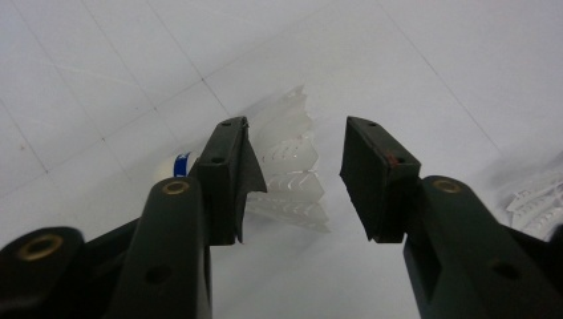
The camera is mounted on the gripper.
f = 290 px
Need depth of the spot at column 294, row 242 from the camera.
I'd say 14.8 centimetres.
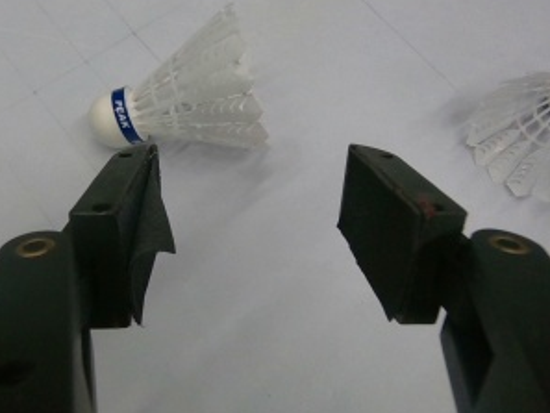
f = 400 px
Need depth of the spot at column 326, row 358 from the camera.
I'd say 17.8 centimetres.
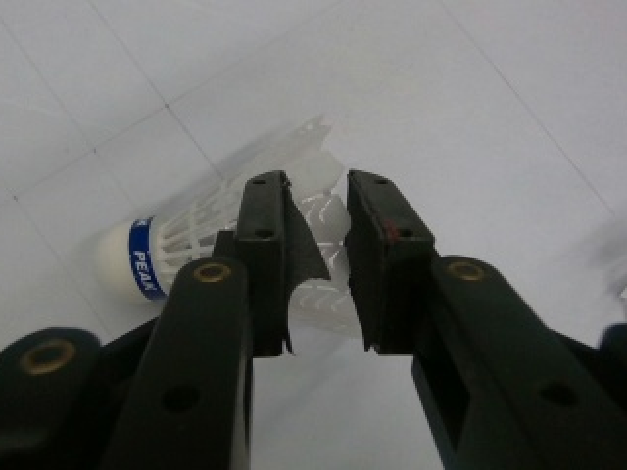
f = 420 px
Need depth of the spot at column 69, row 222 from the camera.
I'd say 13.9 centimetres.
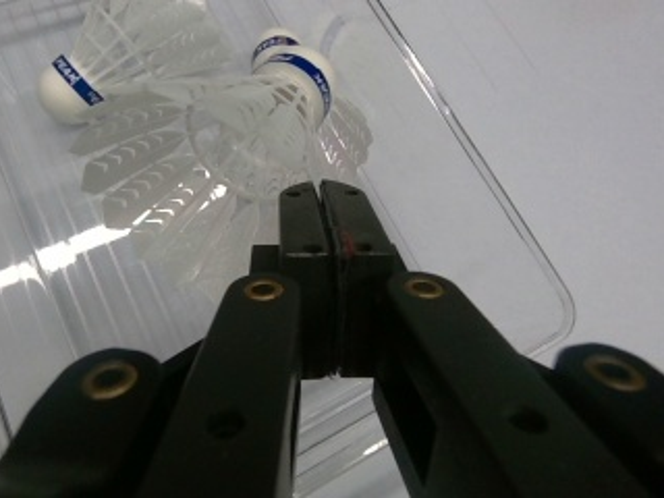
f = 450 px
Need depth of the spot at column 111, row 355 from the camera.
I'd say 6.2 centimetres.
